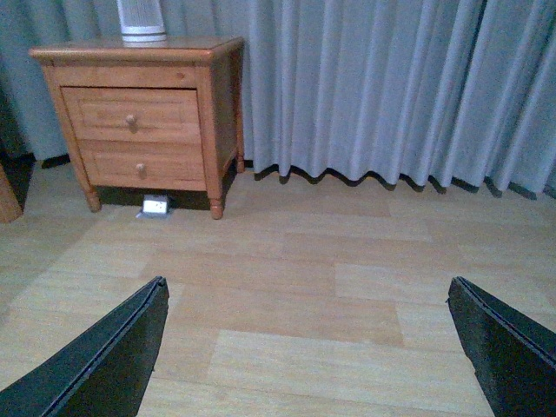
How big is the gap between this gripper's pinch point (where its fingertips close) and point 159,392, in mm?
648

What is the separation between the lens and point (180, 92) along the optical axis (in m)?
0.877

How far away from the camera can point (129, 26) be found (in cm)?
93.4

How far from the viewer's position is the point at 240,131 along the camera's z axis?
1.230m

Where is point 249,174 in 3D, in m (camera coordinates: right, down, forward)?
(-0.114, -0.154, 1.386)

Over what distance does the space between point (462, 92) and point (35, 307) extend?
1301mm

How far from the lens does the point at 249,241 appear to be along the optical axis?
1.024 meters

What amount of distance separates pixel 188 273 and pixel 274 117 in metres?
0.605

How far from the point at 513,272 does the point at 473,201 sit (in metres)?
0.365

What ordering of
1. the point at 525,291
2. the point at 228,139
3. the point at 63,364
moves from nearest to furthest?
the point at 63,364
the point at 525,291
the point at 228,139

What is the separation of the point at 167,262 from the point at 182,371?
0.341 metres

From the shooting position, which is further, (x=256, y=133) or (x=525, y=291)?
(x=256, y=133)

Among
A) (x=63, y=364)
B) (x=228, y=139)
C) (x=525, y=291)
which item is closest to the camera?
(x=63, y=364)

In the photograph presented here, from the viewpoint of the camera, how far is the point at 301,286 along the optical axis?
0.867 meters

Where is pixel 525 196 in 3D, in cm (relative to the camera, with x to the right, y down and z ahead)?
(87.7, -5.7, 121.8)

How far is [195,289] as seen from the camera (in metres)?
0.852

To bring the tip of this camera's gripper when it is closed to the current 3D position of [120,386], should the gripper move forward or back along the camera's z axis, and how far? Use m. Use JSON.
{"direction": "back", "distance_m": 0.024}

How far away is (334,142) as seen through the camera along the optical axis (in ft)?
3.982

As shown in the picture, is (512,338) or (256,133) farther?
(256,133)

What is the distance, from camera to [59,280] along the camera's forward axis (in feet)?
2.869

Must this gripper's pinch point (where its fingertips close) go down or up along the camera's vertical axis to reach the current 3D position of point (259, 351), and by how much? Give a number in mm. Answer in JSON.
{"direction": "down", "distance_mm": 261}

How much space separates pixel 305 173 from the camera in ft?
4.758

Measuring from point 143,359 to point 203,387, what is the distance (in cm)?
62.5

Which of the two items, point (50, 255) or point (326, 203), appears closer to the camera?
point (50, 255)

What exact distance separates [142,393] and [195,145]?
0.906 meters

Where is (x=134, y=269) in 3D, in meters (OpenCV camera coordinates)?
(-0.379, 0.150, 0.907)

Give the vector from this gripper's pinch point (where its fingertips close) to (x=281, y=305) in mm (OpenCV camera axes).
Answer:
(-1, 195, 712)
